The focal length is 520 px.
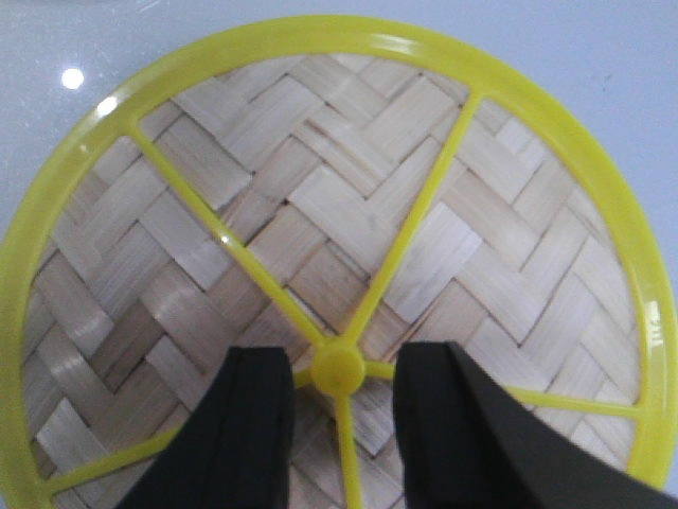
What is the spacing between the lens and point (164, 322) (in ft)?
0.49

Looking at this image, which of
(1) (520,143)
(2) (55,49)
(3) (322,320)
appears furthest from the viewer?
(2) (55,49)

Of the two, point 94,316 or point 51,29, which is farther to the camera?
point 51,29

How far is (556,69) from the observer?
196mm

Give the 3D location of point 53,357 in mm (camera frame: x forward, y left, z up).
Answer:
(155, 83, -34)

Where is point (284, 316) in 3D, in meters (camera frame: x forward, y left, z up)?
(0.144, 0.014, -0.020)

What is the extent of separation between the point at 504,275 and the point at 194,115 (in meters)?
0.11

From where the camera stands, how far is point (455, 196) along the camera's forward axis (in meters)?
0.16

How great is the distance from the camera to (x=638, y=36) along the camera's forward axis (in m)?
0.20

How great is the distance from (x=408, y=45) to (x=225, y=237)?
0.284 ft

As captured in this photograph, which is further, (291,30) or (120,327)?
(291,30)

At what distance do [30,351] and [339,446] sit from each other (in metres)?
0.10

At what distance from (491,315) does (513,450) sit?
3.13 inches

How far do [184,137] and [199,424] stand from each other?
10.1cm

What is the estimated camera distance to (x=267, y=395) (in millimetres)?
93

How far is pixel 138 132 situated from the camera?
0.16 metres

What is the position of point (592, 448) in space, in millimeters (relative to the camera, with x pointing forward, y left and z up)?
(156, -76, -61)

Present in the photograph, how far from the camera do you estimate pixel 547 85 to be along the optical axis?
0.640 feet

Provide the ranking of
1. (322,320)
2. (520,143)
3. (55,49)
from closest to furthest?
(322,320) < (520,143) < (55,49)

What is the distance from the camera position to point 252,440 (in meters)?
0.08

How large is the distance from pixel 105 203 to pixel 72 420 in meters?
0.06

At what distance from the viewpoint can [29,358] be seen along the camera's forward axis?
0.16 m

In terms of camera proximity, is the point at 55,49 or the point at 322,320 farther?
the point at 55,49
